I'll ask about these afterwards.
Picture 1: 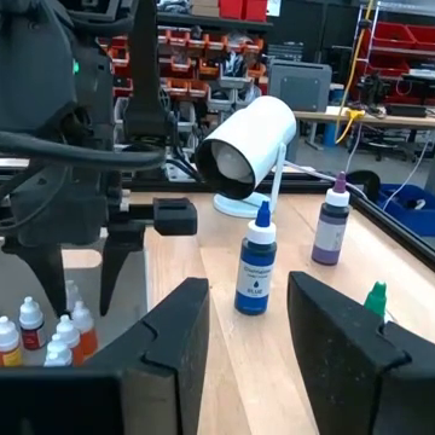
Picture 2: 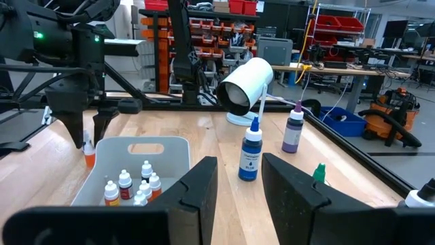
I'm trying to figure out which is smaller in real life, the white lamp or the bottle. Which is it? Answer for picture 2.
The bottle.
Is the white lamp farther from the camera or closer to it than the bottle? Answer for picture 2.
Farther.
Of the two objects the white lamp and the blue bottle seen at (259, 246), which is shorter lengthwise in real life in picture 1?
The blue bottle.
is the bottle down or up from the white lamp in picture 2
Down.
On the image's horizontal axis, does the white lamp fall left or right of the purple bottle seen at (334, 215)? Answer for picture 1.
Left.
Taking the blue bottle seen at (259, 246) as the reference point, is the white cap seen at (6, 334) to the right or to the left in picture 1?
Left.
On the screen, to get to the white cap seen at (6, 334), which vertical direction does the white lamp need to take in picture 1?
Down.
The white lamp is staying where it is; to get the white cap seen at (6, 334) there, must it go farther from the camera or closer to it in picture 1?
Farther.
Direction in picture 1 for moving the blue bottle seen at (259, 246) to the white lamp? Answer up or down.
Up.
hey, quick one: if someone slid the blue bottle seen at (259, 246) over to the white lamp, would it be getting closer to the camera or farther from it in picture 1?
Farther.
